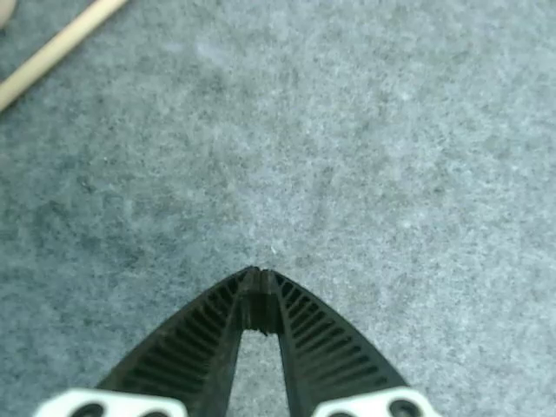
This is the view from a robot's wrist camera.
What is the true 3D distance from the surface at 162,182 to the surface at 6,64 in mm? Number only. Answer: 66
What is the true 3D distance from the surface at 294,334 to the surface at 144,80 in mm? Number only. Answer: 100
What is the true 3D distance from the surface at 29,32 to the surface at 393,325 in mm? Number only. Answer: 162
